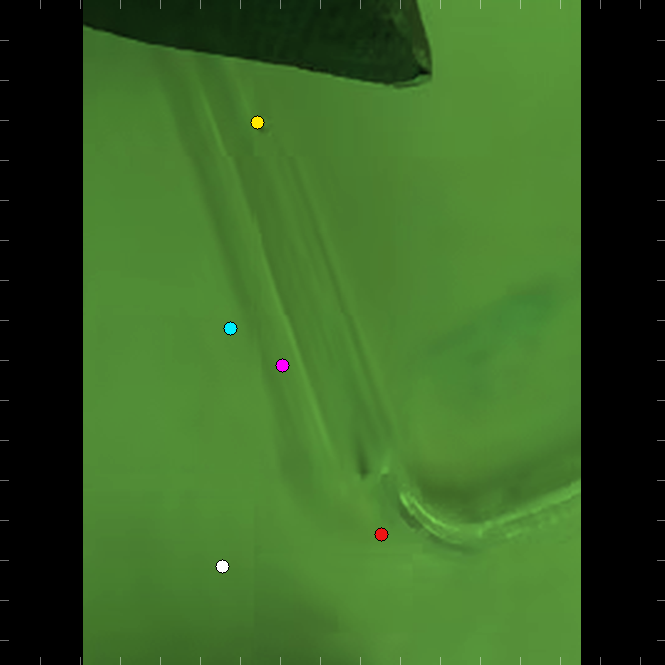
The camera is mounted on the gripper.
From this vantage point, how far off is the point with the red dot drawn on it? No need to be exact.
approximately 4 in

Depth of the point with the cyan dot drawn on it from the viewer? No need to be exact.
approximately 4 in

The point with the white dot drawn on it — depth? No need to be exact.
approximately 4 in

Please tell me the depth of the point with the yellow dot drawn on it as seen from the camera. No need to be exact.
approximately 4 in

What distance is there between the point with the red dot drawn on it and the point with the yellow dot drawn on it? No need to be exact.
approximately 2 in

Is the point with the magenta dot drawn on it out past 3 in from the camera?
yes

